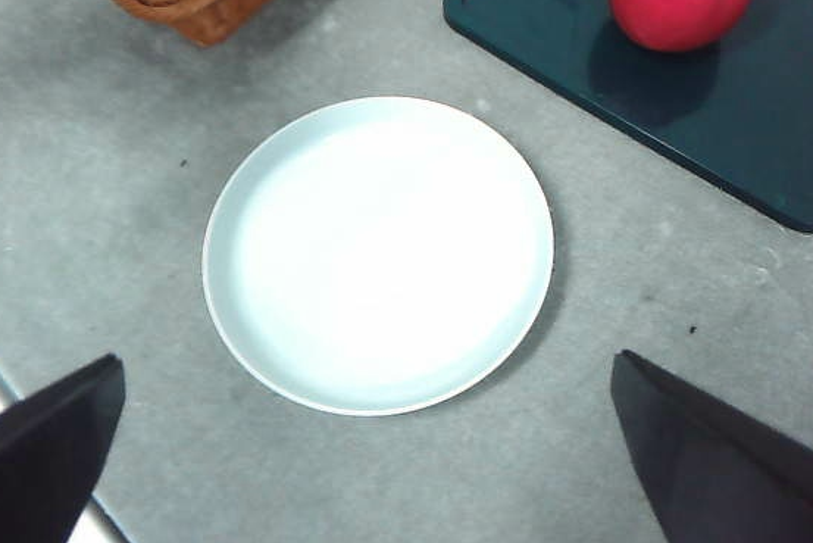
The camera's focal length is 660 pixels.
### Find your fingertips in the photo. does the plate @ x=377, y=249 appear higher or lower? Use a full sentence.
The plate @ x=377, y=249 is higher in the photo.

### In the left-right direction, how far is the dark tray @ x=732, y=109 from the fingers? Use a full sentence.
Laterally, the dark tray @ x=732, y=109 lies away from the gripper tips by 0.203 m right.

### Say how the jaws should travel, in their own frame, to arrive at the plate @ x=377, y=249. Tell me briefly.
Go 0.005 m right, 0.077 m down and 0.228 m forward.

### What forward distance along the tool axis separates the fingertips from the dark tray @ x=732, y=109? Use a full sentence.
Along where the gripper points, the separation between its tips and the dark tray @ x=732, y=109 is 0.263 m.

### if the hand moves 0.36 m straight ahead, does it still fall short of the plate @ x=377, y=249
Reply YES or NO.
NO.

